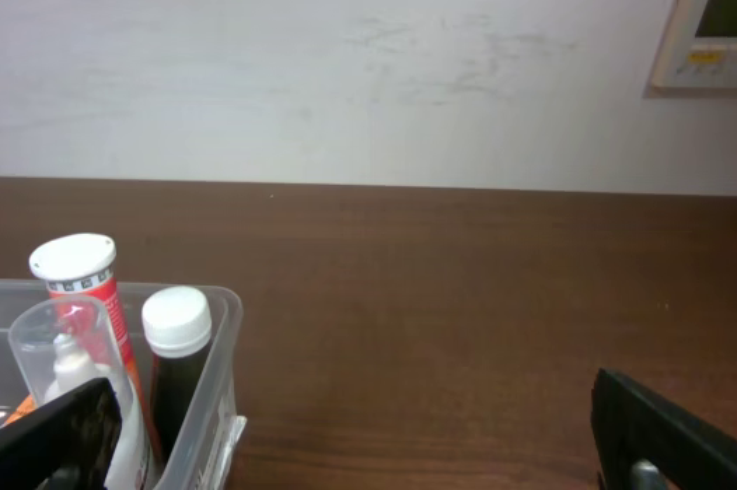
- If the centre marker had to be moved to sit on the white cap @ 177,321, should the marker go left or right?
1: right
2: left
- 2
- Because of the white cap @ 177,321, which side of the frame is the risky lane, left or right?
1: left
2: right
- 1
